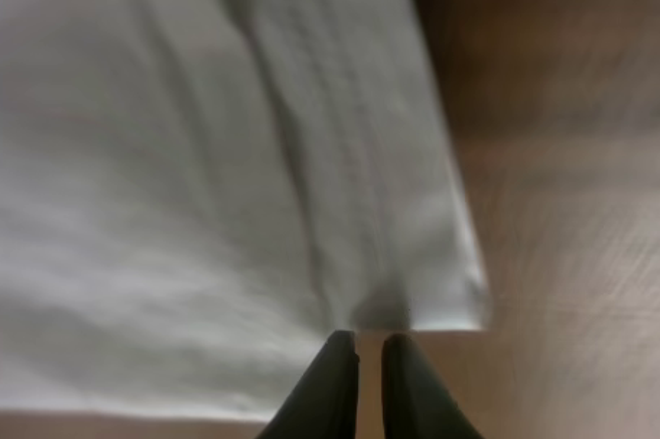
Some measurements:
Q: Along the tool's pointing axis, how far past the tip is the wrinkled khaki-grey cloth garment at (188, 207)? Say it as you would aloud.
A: Two centimetres.
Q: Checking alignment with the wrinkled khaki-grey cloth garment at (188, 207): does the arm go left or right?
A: Left.
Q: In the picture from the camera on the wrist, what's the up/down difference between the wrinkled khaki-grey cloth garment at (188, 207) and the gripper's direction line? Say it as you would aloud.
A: Up: two centimetres.
